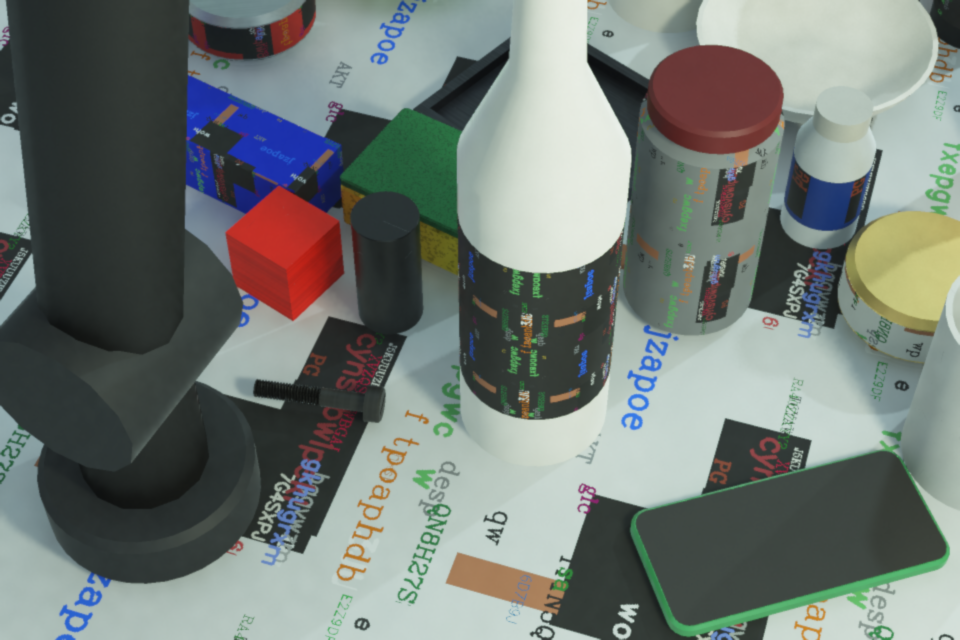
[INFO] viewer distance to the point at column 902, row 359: 89.3 cm.
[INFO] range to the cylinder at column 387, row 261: 86.3 cm.
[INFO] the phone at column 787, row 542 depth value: 81.7 cm.
